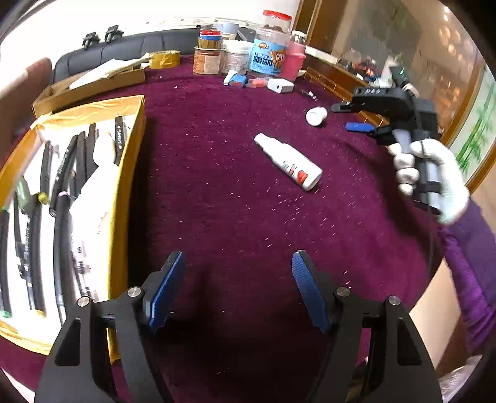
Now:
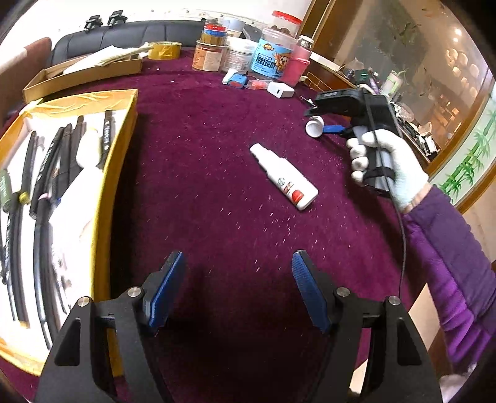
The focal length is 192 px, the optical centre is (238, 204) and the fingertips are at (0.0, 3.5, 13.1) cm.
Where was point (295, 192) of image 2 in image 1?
[299, 173]
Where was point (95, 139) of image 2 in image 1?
[109, 141]
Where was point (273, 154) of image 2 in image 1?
[276, 141]
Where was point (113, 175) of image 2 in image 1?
[128, 172]
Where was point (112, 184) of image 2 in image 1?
[127, 180]
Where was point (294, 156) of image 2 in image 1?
[297, 144]
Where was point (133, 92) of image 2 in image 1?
[141, 98]
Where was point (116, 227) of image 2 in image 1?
[132, 218]
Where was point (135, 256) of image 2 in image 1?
[151, 243]
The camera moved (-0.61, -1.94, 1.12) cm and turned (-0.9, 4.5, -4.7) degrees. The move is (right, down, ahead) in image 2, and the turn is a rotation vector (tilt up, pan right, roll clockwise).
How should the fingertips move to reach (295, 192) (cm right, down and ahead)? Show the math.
In image 1: (299, 173)
Lens distortion: small
Corrected for the turn = (299, 173) rotated by (0.9, -4.5, 4.7) degrees = (285, 175)
Disparity in y = 175 - 192 = -17 px
Pixels from centre = 175 - 204 = -29 px
Depth = (focal length * move down - pixels from centre * move ahead) / disparity = (192 * (-1.94) - (-29) * 1.12) / (-17) = (-372.48 - (-32.48)) / (-17) = -340 / (-17) = 20.0 cm
Right of the camera ≈ 6.1 cm
Down from the camera ≈ -1.2 cm
Offset = (right, down, depth) - fingertips = (6.1, -1.2, 20.0) - (0.0, 3.5, 13.1) = (6.1, -4.7, 6.9) cm
Between the fingers? no
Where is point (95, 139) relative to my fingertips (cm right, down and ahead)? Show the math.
In image 1: (109, 141)
Lens distortion: too large to triangulate
Depth by eye ≈ 15.5 cm
Right of the camera ≈ -15.4 cm
Down from the camera ≈ -6.9 cm
Offset = (right, down, depth) - fingertips = (-15.4, -6.9, 15.5) - (0.0, 3.5, 13.1) = (-15.4, -10.4, 2.4) cm
Between the fingers? no
